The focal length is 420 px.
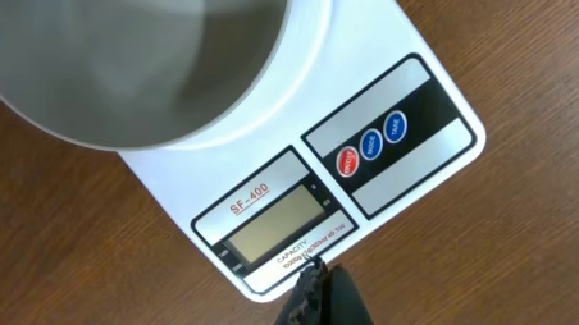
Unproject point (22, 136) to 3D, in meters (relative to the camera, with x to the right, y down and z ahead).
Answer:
(-0.151, -0.015, 0.251)

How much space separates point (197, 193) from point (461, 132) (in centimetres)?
13.4

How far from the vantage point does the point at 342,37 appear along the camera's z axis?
18.8 centimetres

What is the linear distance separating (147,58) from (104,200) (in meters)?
0.102

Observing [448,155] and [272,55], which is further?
[448,155]

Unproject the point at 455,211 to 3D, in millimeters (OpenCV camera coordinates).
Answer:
(90, 27, 218)

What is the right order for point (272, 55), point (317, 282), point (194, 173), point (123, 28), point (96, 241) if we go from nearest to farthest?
point (317, 282), point (272, 55), point (123, 28), point (194, 173), point (96, 241)

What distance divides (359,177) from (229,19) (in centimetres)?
9.5

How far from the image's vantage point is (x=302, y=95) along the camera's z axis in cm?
19.6

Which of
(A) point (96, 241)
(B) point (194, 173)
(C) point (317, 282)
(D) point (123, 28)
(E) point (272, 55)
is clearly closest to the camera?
(C) point (317, 282)

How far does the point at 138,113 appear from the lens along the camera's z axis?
175mm

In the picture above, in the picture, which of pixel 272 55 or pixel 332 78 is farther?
pixel 332 78

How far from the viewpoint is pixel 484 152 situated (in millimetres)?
209

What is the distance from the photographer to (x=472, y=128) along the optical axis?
0.193 meters

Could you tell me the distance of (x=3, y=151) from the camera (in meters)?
0.255

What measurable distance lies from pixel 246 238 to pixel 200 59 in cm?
9.3

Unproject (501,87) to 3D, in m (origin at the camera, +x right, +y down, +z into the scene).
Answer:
(0.109, -0.038, 0.202)

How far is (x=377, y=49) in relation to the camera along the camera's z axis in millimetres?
187

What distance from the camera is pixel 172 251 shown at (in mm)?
250

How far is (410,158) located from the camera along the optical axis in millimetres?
200

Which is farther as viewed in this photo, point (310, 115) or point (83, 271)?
point (83, 271)

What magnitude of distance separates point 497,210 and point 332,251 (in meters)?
0.091

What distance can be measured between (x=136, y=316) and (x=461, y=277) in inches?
7.53
